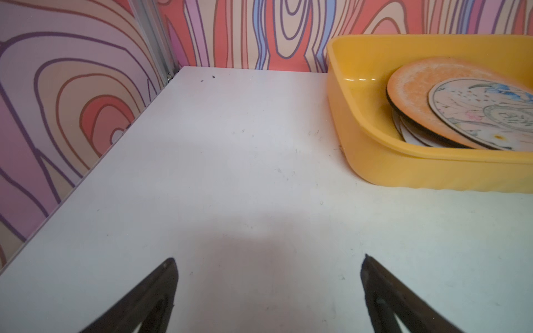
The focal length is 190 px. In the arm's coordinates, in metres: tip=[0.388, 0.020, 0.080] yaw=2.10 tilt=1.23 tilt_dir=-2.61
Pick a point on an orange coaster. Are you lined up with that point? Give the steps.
Orange coaster: pixel (411, 82)
Where the gripper would land, going straight down: (265, 297)
Gap right in the image ≈ 0.223 m
Gap up in the image ≈ 0.254 m
Image right, in the arm's axes = (cos(yaw), sin(yaw)) = (cos(2.10), sin(2.10)) = (-0.505, 0.863)
Image up, in the arm's axes = (-sin(yaw), cos(yaw)) = (-0.863, -0.505)
Move = gap right * image right + gap up * image up = 0.223 * (-0.505, 0.863) + 0.254 * (-0.863, -0.505) = (-0.332, 0.064) m
Goal = tip + move = (0.388, 0.020) + (-0.332, 0.064) = (0.056, 0.084) m
Length of the move = sqrt((-0.332)^2 + 0.064^2) = 0.338 m
Lined up (within 0.02 m)? 0.338 >= 0.02, so no
